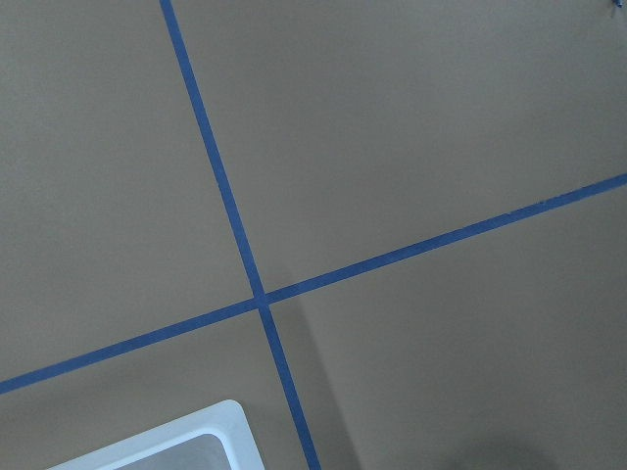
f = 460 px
What distance separates the spot at (154, 268) from the camera in cm?
Answer:
40.2cm
i need the depth for the spot at (267, 276)
In cm, please.
Answer:
40.3cm
So how far away from us is the spot at (485, 258) in this picture in cm?
Answer:
40.6cm
